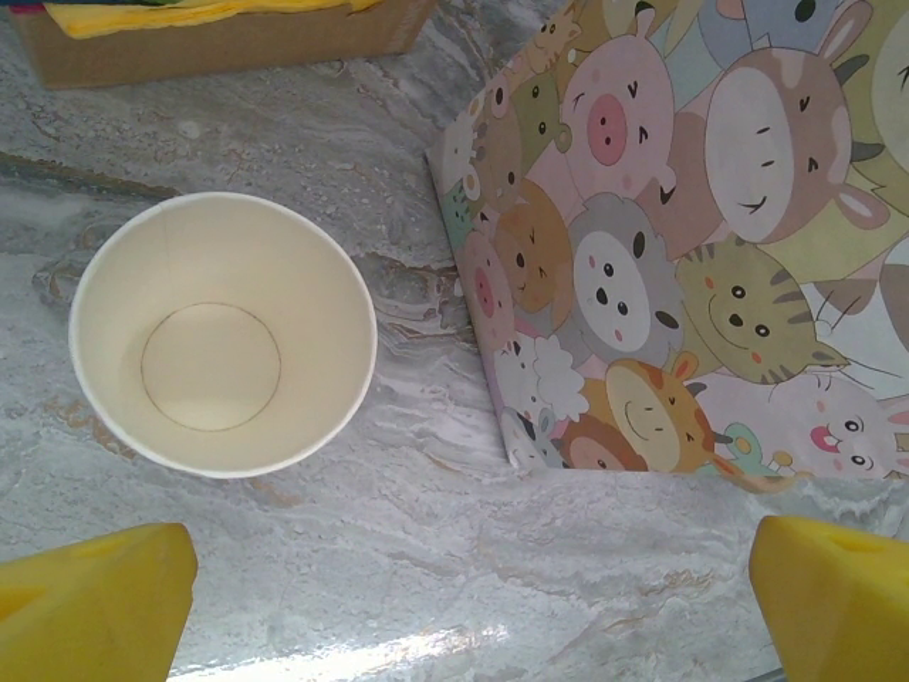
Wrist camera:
### Please estimate how far the cartoon-animal bag @ (x=673, y=185) lies ahead of the gripper tips along its pointing axis. I need it in cm. Roughly is fine. Reply in plain English.
The remaining forward travel before the fingers are even with the cartoon-animal bag @ (x=673, y=185) is 13 cm.

### What's the left-right separation from the fingertips to the cartoon-animal bag @ (x=673, y=185)? I need it in cm. Roughly is fine. Reply in plain English.
I need to move sideways to line up with the cartoon-animal bag @ (x=673, y=185), and the move is 7 cm right.

### How big a vertical shift, in the gripper's own frame, aims the gripper at the cartoon-animal bag @ (x=673, y=185)? I need it in cm. Roughly is fine. Reply in plain English.
For the arm to point straight at the cartoon-animal bag @ (x=673, y=185), its up/down shift in the gripper's own frame is 4 cm up.

